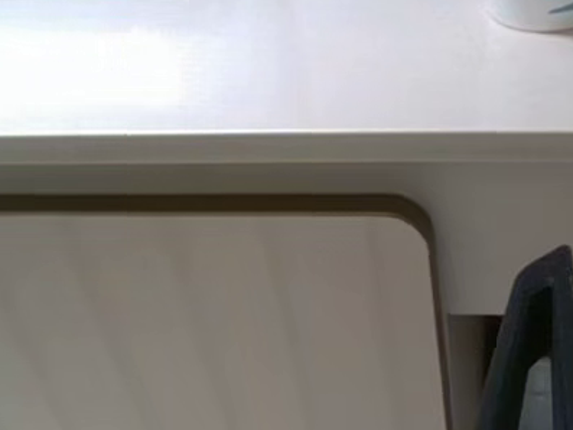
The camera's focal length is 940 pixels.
Find the distance between the spot at pixel x=282, y=306 and the camera.
[a] 82 cm
[b] 43 cm
=> b
What distance separates the spot at pixel x=406, y=309 from the camera?
[a] 4 cm
[b] 42 cm
[c] 20 cm
[d] 9 cm
=> b
Estimate the camera's range to the spot at pixel x=517, y=199.
[a] 38 cm
[b] 59 cm
=> a
Distance between the spot at pixel x=406, y=309 and the spot at pixel x=517, y=199 please
[a] 4 cm
[b] 7 cm
=> b
What is the depth value of the spot at pixel x=197, y=284?
[a] 74 cm
[b] 26 cm
[c] 125 cm
[d] 44 cm
=> d
